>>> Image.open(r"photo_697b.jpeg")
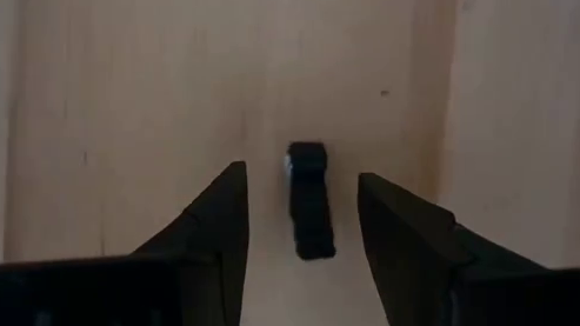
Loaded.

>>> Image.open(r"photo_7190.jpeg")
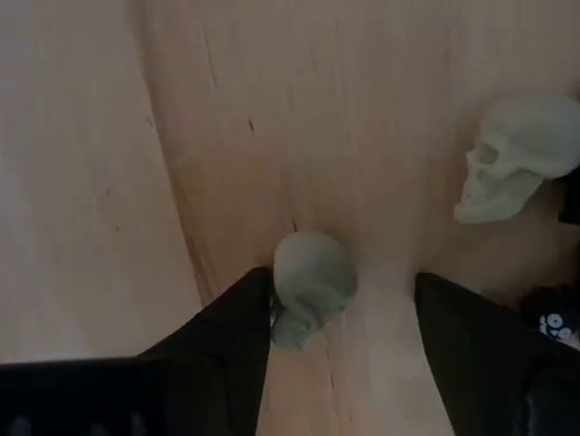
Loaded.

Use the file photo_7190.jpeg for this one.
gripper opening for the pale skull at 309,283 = 2 cm.
